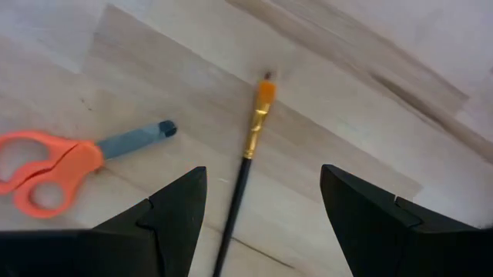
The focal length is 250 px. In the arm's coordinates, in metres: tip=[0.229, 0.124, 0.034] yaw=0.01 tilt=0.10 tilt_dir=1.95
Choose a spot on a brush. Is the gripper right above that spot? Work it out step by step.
Brush: at (266, 91)
Spot straight below the gripper: (264, 142)
Error right in the image ≈ 0.000 m
Error up in the image ≈ 0.032 m
Image right, in the arm's axes = (cos(yaw), sin(yaw)) = (cos(0.01), sin(0.01)) = (1.000, 0.010)
Image up, in the arm's axes = (-sin(yaw), cos(yaw)) = (-0.010, 1.000)
Move = error right * image right + error up * image up = 0.000 * (1.000, 0.010) + 0.032 * (-0.010, 1.000) = (0.000, 0.032) m
Goal = tip + move = (0.229, 0.124) + (0.000, 0.032) = (0.229, 0.156) m
Distance to move = sqrt(0.000^2 + 0.032^2) = 0.032 m
Lined up (within 0.02 m)? 0.032 >= 0.02, so no
